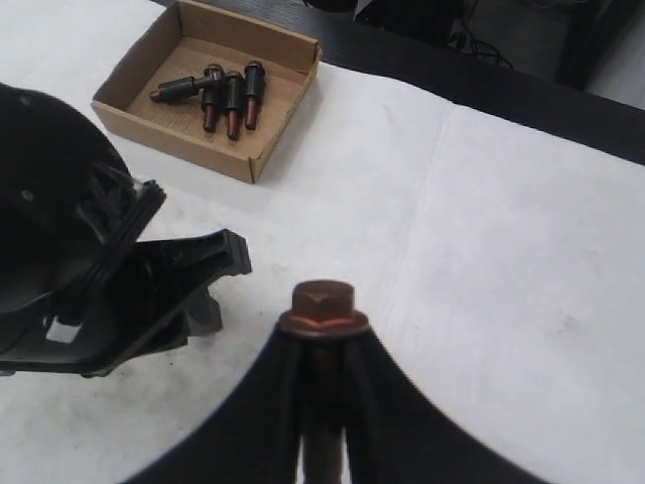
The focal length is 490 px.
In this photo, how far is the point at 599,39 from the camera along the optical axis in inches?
49.90

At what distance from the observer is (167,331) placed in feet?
0.86

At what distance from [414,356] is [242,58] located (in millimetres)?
342

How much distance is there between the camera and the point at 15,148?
0.16 m

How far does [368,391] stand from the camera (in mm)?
86

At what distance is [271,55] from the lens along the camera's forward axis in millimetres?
511

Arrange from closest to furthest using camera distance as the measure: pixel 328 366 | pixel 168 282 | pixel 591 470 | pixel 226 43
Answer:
pixel 328 366
pixel 168 282
pixel 591 470
pixel 226 43

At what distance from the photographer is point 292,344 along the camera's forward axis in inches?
3.99

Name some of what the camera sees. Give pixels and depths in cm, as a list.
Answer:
- bolt (324, 303): 11.1 cm
- cardboard box (176, 143): 43.2 cm

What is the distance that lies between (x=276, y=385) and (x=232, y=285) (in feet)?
1.05

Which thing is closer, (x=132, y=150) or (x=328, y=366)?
(x=328, y=366)

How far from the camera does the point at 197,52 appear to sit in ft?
1.70

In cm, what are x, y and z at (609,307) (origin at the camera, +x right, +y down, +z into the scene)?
(23.3, 7.1, 40.8)

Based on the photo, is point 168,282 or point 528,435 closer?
point 168,282

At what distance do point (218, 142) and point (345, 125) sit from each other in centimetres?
12.3

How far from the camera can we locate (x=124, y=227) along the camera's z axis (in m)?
0.20

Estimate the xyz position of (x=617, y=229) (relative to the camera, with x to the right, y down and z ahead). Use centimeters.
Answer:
(26.1, 0.9, 44.5)

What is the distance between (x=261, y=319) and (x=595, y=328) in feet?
0.87
